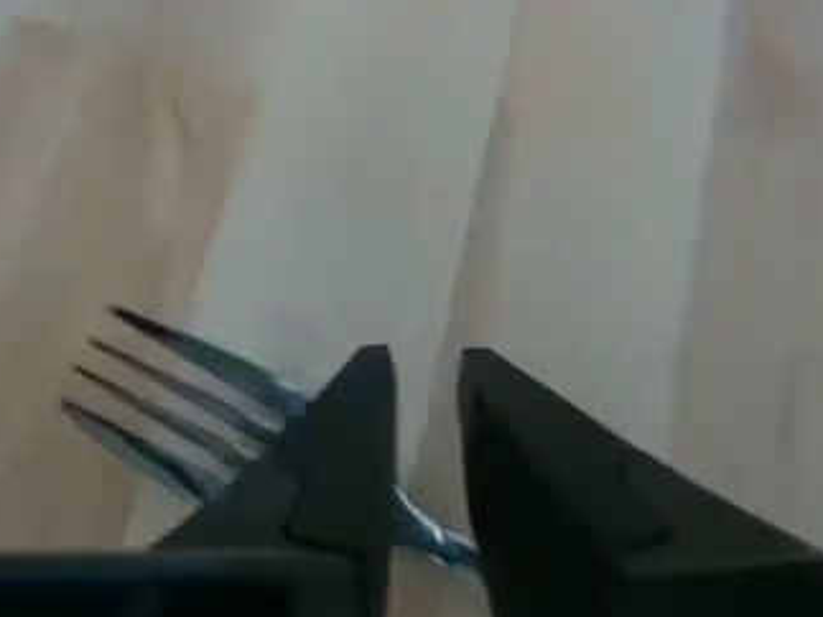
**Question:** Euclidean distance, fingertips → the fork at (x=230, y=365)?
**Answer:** 4.0 centimetres

